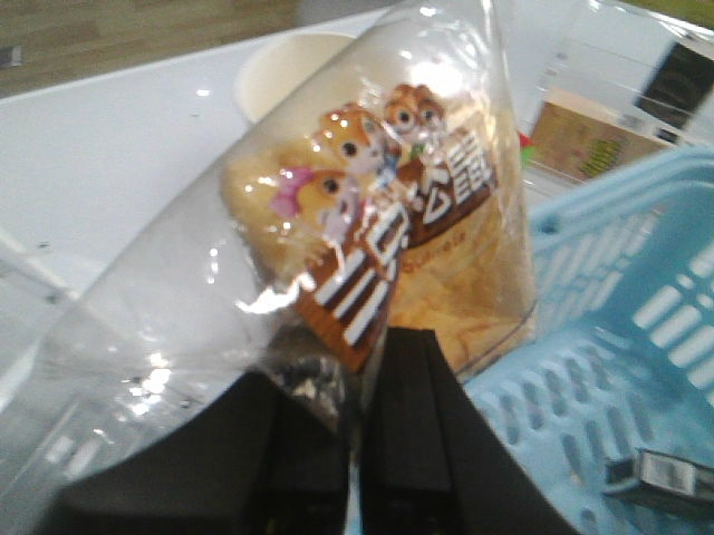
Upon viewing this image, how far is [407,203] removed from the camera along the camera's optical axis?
11.7 cm

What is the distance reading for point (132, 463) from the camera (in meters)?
0.070

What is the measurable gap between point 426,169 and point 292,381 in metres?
0.055

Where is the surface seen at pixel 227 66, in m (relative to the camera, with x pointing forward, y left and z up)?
(0.666, 0.159, 0.214)

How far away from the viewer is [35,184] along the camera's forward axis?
54.8cm

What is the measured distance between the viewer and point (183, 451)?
7.2 cm

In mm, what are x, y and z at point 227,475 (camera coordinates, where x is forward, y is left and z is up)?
(68, 16, -29)

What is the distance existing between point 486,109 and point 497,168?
0.015 meters

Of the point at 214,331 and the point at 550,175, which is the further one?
the point at 550,175

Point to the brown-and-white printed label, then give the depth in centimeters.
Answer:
(379, 256), 10.6 centimeters

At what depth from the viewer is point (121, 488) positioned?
2.55 inches

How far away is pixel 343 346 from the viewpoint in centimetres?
9.6

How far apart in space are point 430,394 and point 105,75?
684 mm

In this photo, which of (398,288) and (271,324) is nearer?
(271,324)

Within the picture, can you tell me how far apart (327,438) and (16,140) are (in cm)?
62.9

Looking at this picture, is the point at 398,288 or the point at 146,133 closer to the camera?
the point at 398,288

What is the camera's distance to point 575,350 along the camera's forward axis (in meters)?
0.450

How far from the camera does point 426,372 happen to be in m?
0.097
